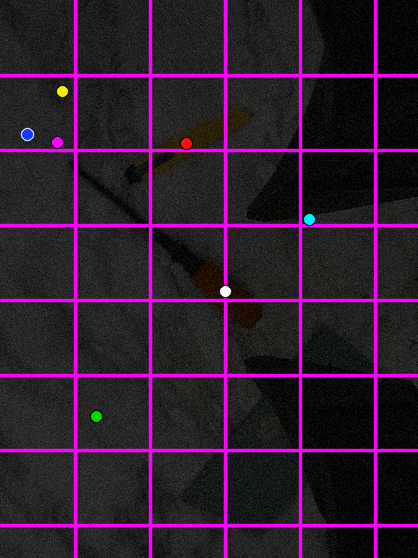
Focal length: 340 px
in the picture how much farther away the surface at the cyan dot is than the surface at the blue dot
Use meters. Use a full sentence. Compared with the surface at the blue dot, the surface at the cyan dot is farther from the lens by 0.049 m.
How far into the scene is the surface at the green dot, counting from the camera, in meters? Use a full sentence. In this image, the depth of the surface at the green dot is roughly 0.301 m.
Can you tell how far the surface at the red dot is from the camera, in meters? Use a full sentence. The range from the camera to the surface at the red dot is 0.254 m.
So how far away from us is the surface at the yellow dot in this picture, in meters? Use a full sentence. Looking through the camera, the surface at the yellow dot is about 0.240 m away.
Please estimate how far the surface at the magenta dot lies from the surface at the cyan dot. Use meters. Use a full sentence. Taking depth into account, the surface at the magenta dot and the surface at the cyan dot are 0.207 m apart.
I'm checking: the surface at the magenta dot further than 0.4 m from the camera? No
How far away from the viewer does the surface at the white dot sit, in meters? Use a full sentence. The distance from the camera to the surface at the white dot is 0.268 m.
